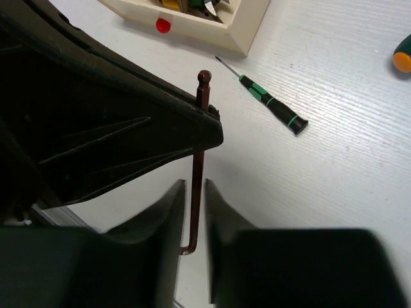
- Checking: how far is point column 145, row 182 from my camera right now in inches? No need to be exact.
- About 15 inches.
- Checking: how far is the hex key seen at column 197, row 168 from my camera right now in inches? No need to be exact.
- About 6 inches.
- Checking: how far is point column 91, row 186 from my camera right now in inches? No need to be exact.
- About 4 inches.
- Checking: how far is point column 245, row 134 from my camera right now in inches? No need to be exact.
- About 12 inches.
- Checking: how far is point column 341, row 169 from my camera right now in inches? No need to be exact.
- About 11 inches.
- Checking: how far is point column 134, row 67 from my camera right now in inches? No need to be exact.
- About 4 inches.
